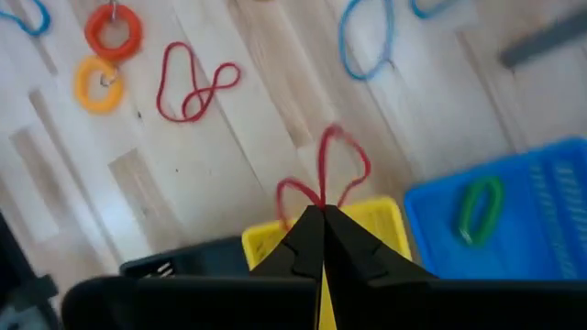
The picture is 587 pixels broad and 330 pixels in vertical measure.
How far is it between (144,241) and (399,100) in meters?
0.275

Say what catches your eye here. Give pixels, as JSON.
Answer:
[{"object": "strand", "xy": [322, 171]}]

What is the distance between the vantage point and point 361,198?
0.259 metres

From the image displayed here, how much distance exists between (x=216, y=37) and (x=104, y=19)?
11.2cm

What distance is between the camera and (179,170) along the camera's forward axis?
11.13 inches

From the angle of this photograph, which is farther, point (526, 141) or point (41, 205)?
point (41, 205)

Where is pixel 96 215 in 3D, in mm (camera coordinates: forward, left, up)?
(302, 202, -51)

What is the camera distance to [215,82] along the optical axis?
0.267 meters

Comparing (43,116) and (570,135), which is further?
(43,116)

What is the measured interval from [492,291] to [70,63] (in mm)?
368

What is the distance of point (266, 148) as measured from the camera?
26.7cm

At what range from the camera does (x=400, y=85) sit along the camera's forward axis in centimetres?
24.4

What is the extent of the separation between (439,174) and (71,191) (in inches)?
14.00

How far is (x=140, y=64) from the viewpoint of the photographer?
0.276 metres

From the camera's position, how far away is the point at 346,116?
0.832 feet

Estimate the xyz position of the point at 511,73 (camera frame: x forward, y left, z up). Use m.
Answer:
(0.230, -0.170, 0.072)

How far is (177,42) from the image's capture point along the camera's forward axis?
0.879 ft

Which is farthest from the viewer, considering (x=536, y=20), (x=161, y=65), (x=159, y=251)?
(x=159, y=251)
